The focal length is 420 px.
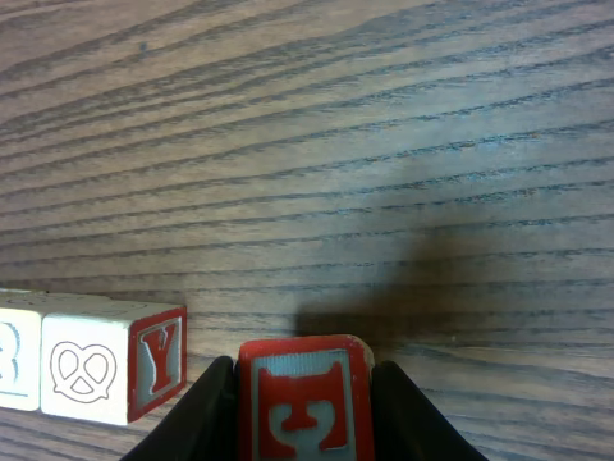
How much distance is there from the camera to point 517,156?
11.6cm

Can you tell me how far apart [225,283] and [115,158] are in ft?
0.207

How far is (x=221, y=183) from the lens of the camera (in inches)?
5.59

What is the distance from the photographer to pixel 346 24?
0.131 m

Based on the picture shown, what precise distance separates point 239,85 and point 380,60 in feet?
0.156

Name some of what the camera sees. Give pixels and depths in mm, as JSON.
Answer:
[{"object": "red cube", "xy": [301, 383], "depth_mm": 83}]

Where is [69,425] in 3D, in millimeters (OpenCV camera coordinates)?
(-90, 74, 159)

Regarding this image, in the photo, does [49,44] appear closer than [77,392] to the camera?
No

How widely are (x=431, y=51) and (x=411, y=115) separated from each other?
20mm

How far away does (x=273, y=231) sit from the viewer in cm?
13.7

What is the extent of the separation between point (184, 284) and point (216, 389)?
75 mm

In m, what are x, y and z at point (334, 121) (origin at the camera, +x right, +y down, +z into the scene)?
(0.009, -0.035, 0.131)

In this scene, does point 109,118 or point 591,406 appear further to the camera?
point 109,118

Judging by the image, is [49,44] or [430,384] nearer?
[430,384]

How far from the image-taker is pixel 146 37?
151 mm

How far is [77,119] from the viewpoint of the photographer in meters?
0.159

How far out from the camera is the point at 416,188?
124 mm

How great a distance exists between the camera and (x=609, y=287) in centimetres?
11.0
